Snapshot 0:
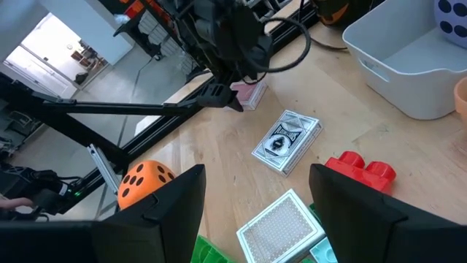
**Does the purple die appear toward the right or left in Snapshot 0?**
right

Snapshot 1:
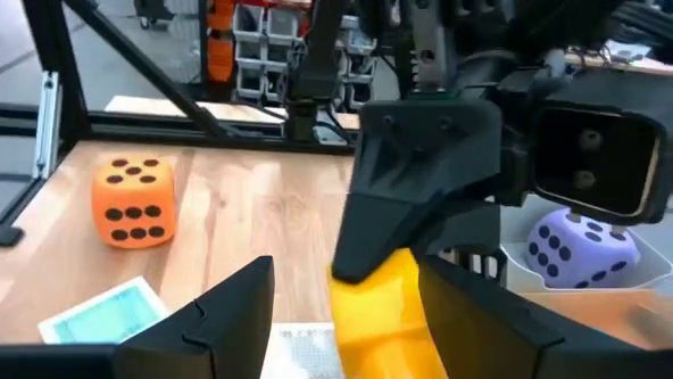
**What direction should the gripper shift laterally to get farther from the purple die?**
left

